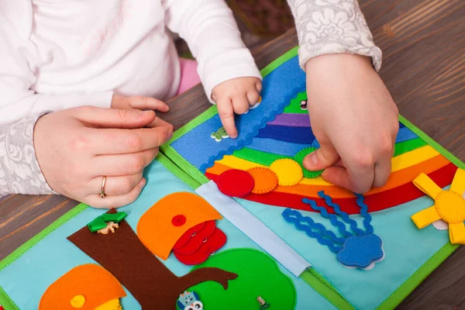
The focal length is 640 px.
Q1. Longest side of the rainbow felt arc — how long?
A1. Around 0.228 m long.

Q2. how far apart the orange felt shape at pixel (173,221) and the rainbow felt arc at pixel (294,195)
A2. About 0.116 m, straight-line.

